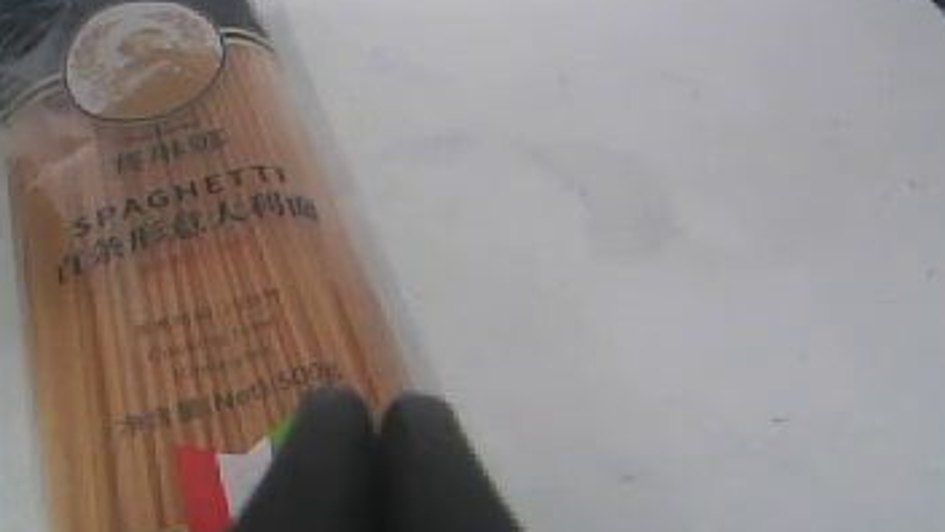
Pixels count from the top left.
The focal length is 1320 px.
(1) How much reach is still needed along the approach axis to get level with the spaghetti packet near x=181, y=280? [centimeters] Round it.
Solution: approx. 20cm
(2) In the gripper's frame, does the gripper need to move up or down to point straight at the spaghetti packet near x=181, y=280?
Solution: down
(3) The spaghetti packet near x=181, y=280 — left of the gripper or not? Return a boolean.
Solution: true
